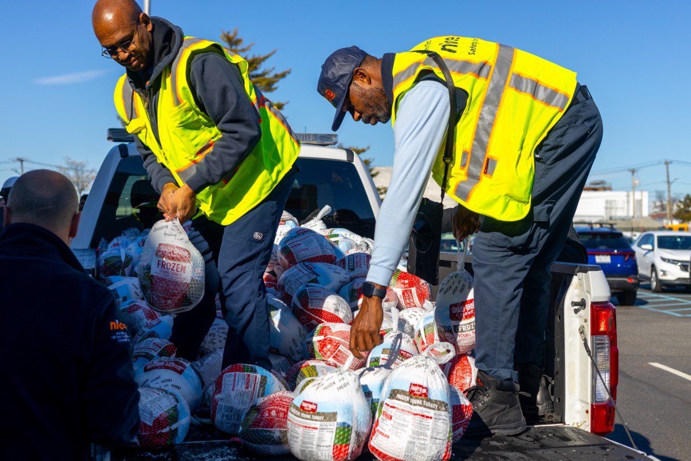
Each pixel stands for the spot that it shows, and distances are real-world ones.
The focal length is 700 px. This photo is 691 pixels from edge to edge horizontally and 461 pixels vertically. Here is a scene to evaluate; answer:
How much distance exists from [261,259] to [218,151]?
0.54 metres

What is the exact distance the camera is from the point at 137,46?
3.02 m

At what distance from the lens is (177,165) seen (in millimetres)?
3271

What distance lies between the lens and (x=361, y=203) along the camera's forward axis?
537cm

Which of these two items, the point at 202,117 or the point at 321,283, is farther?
the point at 321,283

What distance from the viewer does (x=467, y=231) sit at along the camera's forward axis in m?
3.43

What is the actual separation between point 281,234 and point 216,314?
1.12m

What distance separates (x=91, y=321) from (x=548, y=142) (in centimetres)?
188

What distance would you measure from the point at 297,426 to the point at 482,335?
89cm

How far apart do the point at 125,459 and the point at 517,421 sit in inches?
57.1

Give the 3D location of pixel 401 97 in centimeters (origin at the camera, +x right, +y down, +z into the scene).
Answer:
(21, -49, 261)

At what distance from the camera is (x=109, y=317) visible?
5.77ft

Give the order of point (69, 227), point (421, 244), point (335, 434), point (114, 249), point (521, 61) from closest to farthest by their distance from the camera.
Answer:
point (69, 227) → point (335, 434) → point (521, 61) → point (421, 244) → point (114, 249)

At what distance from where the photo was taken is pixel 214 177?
119 inches

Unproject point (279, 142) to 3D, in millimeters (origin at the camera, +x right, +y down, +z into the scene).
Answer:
(-314, -418, 3346)

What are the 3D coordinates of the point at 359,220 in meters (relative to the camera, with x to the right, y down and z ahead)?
(0.11, -0.08, 5.34)

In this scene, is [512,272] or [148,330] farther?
[148,330]

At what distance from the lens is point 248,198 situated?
3.19 metres

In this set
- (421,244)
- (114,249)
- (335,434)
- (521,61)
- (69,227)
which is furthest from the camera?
(114,249)

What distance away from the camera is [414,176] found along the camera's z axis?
99.9 inches

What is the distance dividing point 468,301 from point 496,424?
28.7 inches

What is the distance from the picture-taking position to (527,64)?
2.79 metres

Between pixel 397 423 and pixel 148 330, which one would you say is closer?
pixel 397 423
